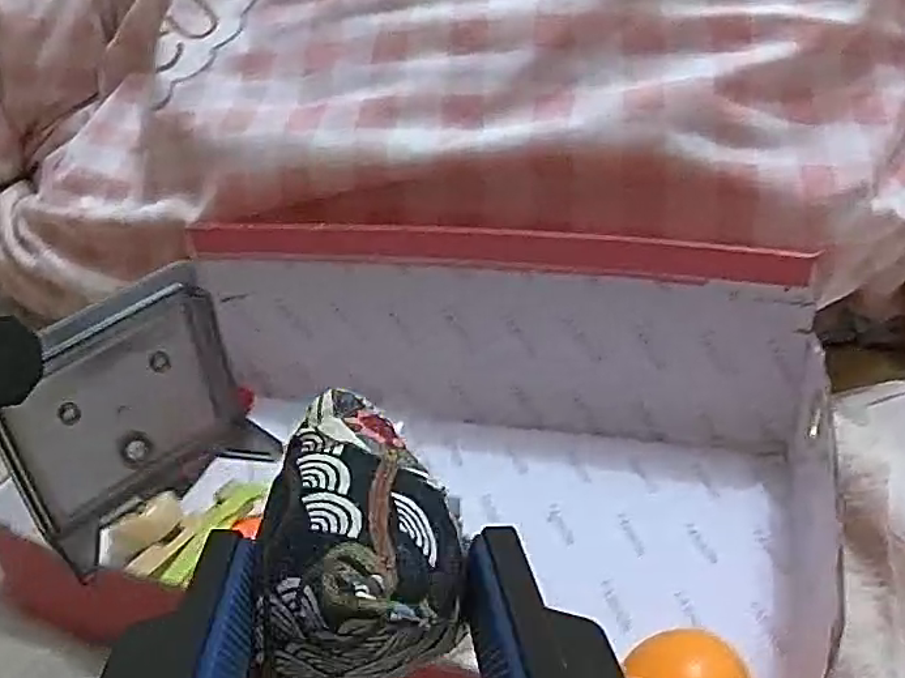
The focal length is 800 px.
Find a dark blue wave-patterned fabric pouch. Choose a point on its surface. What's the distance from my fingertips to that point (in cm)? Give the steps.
Where the fingertips would meet: pixel (374, 564), depth ≈ 12.9 cm
Dark blue wave-patterned fabric pouch: pixel (361, 579), depth ≈ 9.9 cm
Ahead = object depth - fingertip depth = 9.9 - 12.9 = -3.0 cm
Right of the fingertips ≈ -0.2 cm
Down from the fingertips ≈ -0.7 cm
Distance = sqrt(ahead^2 + right^2 + down^2) = sqrt((-3.0)^2 + (-0.2)^2 + (-0.7)^2) = 3.1 cm
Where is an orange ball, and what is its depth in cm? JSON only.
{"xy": [683, 666], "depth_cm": 18.4}
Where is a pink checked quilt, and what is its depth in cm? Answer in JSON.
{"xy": [563, 56], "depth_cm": 30.8}
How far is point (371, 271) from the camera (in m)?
0.340
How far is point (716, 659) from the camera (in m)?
0.184
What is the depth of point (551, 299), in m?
0.312
